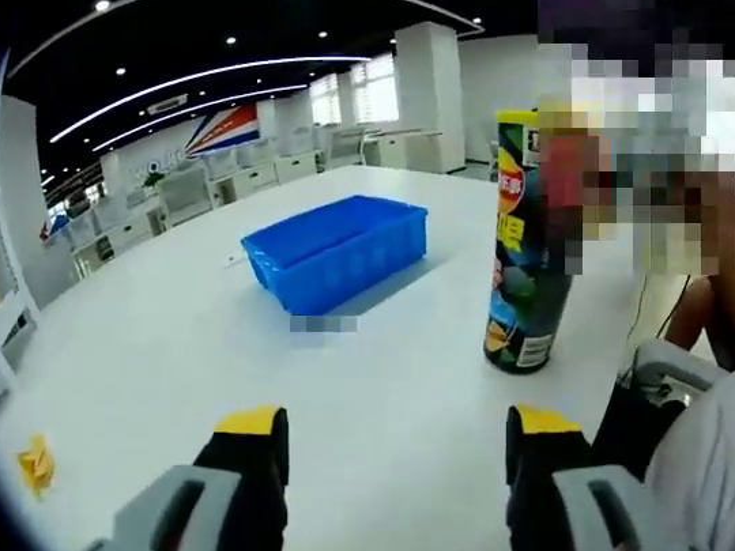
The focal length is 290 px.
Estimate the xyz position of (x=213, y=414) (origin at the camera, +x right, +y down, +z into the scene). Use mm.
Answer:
(-149, 129, 220)

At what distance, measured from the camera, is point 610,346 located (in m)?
0.21

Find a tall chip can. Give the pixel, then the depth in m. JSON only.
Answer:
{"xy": [526, 248], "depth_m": 0.163}

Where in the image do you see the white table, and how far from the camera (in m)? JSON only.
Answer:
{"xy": [157, 323], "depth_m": 0.361}

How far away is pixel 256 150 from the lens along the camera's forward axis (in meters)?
2.18

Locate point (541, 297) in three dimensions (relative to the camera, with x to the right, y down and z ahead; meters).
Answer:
(0.119, 0.015, 0.172)

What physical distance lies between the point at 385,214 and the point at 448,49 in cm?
459.2

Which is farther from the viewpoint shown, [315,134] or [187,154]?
[187,154]

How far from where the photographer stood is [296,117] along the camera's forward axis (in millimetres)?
5999

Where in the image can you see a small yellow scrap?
(36, 464)

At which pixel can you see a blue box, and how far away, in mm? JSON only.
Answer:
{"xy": [338, 251], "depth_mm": 311}

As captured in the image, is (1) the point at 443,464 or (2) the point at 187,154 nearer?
(1) the point at 443,464

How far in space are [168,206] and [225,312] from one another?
212.4cm

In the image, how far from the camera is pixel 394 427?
7.78 inches

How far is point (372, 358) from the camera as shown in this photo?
266 millimetres

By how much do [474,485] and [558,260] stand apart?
6.35 inches

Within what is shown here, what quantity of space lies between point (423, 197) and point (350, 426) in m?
0.59

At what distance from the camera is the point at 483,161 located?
4288 mm

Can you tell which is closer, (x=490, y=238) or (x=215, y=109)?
(x=490, y=238)

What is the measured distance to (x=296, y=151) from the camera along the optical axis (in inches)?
96.04

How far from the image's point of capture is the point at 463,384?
22.1 cm
